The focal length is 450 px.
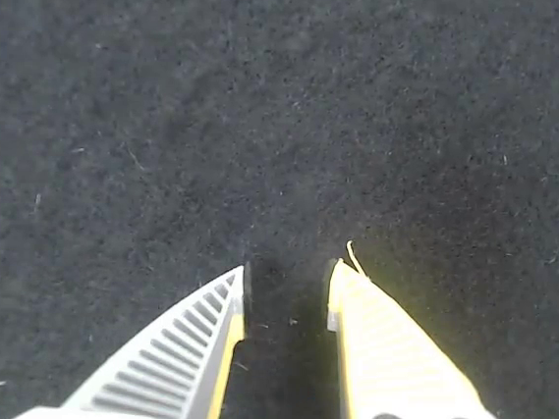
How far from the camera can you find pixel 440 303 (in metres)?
0.141

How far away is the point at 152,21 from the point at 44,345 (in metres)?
0.092

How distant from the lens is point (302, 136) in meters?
0.128

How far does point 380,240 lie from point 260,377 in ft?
0.178

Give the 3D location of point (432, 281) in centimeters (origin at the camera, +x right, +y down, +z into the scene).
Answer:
(4.8, 2.2, 14.0)

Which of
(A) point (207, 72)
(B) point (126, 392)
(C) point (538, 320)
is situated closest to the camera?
(B) point (126, 392)

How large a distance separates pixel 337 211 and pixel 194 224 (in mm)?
42

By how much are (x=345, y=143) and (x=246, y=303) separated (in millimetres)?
54

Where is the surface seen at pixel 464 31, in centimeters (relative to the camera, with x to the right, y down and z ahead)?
(5.5, -5.3, 13.5)

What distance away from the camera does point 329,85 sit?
5.06 inches

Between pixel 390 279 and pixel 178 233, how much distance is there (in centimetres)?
6.5

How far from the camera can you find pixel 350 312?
0.105m

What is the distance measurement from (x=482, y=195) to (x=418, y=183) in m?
0.022

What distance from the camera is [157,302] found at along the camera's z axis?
4.93 inches

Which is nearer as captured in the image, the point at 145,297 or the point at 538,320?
the point at 145,297

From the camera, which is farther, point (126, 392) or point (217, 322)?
point (217, 322)

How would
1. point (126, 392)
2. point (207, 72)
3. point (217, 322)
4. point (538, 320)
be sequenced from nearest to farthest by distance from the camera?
point (126, 392), point (217, 322), point (207, 72), point (538, 320)

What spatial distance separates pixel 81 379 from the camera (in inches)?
4.88

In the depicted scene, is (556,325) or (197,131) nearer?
(197,131)

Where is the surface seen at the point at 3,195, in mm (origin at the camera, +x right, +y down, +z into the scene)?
(-72, -4, 116)

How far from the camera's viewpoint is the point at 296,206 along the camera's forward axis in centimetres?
13.0

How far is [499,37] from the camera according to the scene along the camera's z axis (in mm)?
137

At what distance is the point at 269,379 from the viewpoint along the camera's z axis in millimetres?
133
